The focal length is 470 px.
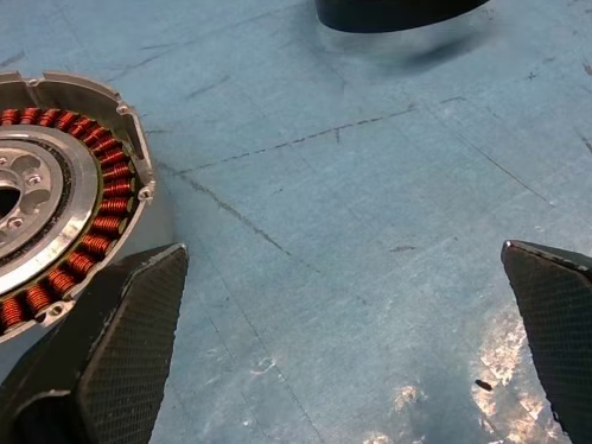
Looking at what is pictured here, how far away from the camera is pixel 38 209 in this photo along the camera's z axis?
13.1 centimetres

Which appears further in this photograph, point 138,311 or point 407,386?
point 407,386

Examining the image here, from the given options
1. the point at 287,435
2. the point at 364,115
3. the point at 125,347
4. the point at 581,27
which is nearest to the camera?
the point at 125,347

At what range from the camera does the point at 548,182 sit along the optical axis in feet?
0.522

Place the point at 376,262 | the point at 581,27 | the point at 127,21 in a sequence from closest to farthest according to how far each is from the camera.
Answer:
the point at 376,262 < the point at 581,27 < the point at 127,21

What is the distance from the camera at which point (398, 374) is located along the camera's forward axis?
0.414ft

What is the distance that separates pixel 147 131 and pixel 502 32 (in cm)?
16.6

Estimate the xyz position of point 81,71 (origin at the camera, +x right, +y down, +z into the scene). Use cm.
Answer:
(-9.9, -6.9, 21.7)

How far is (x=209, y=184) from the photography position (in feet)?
0.561

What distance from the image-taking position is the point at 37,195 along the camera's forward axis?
13.4cm

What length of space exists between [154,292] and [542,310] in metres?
0.073

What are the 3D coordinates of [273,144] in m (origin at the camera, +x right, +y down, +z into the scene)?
(-0.008, -0.030, 0.182)

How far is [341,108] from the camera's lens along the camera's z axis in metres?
0.191

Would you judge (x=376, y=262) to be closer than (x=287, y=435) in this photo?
No

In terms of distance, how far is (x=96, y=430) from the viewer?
62 millimetres

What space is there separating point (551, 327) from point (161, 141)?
151 mm

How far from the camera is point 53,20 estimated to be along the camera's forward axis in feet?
0.803

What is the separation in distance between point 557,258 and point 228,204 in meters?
0.109

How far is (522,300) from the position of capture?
9.7 cm

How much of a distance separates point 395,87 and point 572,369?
0.143 meters

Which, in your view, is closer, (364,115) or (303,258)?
(303,258)

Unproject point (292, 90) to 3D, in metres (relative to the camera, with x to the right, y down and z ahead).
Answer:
(-0.001, -0.056, 0.200)

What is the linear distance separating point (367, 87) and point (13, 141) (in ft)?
0.435
